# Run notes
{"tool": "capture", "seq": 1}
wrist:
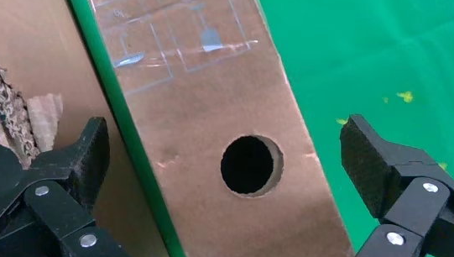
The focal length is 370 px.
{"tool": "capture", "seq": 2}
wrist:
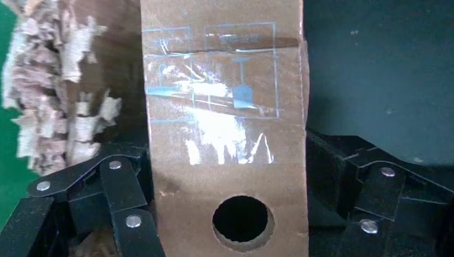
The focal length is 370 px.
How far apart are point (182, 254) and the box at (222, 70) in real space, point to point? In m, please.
around 0.067 m
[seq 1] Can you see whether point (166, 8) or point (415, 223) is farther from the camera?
point (166, 8)
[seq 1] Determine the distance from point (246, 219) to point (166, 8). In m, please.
around 0.085 m
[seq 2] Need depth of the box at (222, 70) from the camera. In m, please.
around 0.126 m
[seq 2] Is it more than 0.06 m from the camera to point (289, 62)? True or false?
true
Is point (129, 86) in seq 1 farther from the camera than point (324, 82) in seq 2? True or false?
false
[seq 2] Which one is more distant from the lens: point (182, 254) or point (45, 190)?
point (182, 254)
